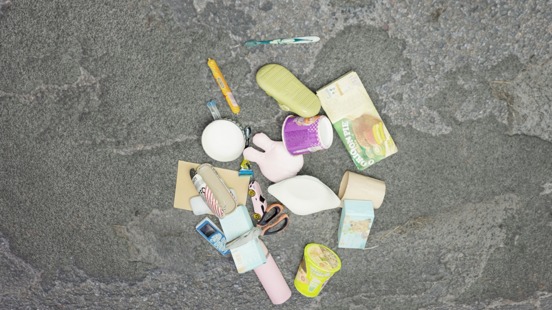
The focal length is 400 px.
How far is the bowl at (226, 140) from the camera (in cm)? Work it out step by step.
Edges: (201, 140), (245, 140)
Actual span ≈ 11.8 cm
Apparent span = 245 - 201 = 44 px
Distance from the camera = focal length · actual span / apparent span = 400 · 11.8 / 44 = 107.3 cm
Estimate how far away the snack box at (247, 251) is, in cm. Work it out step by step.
Edges: (232, 212), (253, 269)
Actual span ≈ 16.8 cm
Apparent span = √((253 - 232)² + (269 - 212)²) = 61 px
Distance from the camera = focal length · actual span / apparent span = 400 · 16.8 / 61 = 110.2 cm
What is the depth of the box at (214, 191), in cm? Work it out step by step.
Edges: (197, 167), (230, 213)
Actual span ≈ 15.6 cm
Apparent span = √((230 - 197)² + (213 - 167)²) = 57 px
Distance from the camera = focal length · actual span / apparent span = 400 · 15.6 / 57 = 109.5 cm
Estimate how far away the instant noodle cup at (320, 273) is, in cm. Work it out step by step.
Edges: (330, 249), (297, 289)
Actual span ≈ 15.1 cm
Apparent span = √((330 - 297)² + (289 - 249)²) = 52 px
Distance from the camera = focal length · actual span / apparent span = 400 · 15.1 / 52 = 116.2 cm
